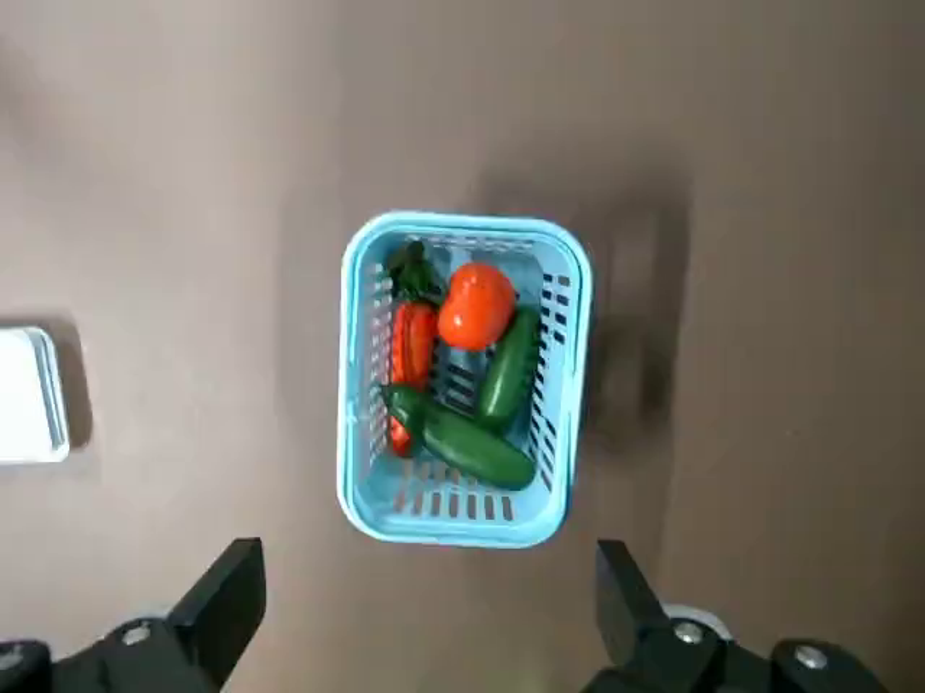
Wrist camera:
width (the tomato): 0.067 meters
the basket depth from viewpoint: 0.532 meters
